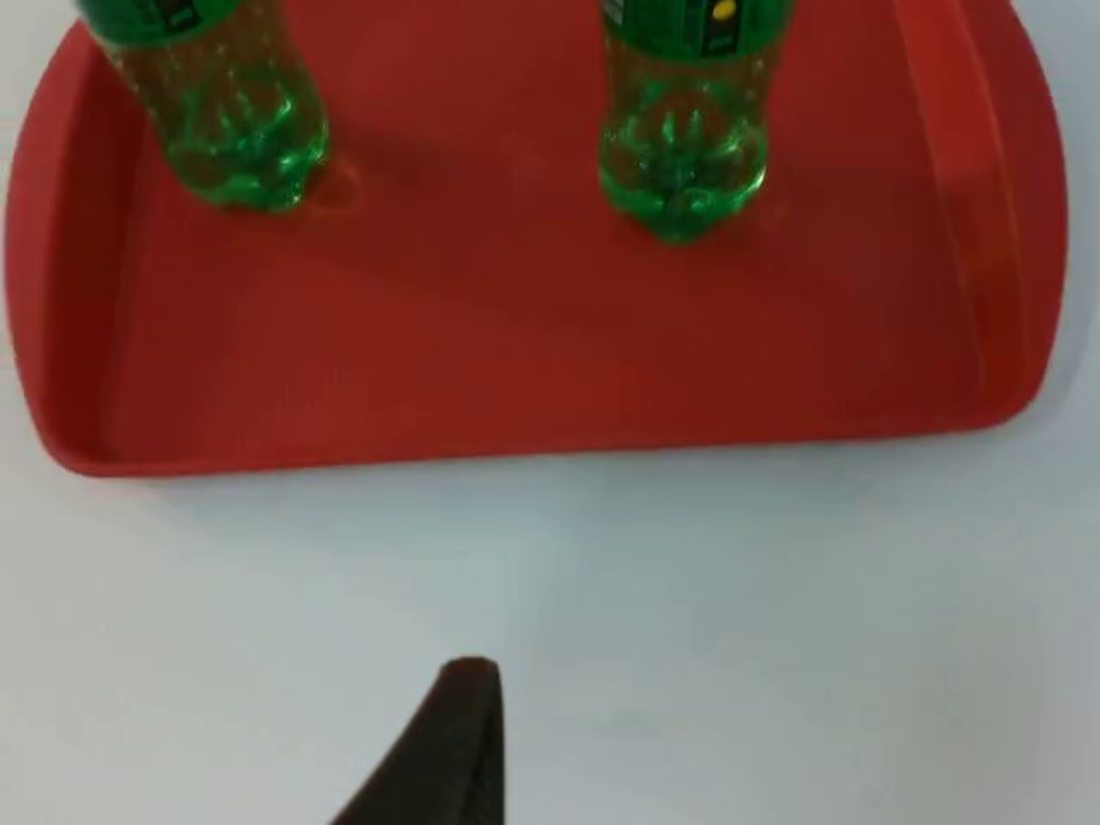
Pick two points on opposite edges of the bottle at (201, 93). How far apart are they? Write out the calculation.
True size ≈ 5.6 cm
Edge pixels: (153, 121), (289, 43)
Apparent size = √((289 − 153)² + (121 − 43)²) = 157 px
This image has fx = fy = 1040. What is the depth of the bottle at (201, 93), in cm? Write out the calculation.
Depth = focal length × true size ÷ apparent size = 1040 × 5.6 ÷ 157 = 37.1 cm
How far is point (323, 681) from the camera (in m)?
0.344
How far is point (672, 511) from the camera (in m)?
0.362
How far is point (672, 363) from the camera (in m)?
0.382
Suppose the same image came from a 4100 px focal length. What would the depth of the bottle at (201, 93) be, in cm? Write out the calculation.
Depth = focal length × true size ÷ apparent size = 4100 × 5.6 ÷ 157 = 146.2 cm
